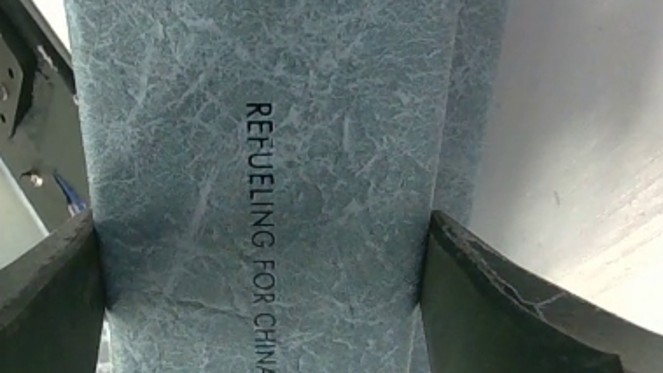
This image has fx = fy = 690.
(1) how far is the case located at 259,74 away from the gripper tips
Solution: Roughly 4.5 cm.
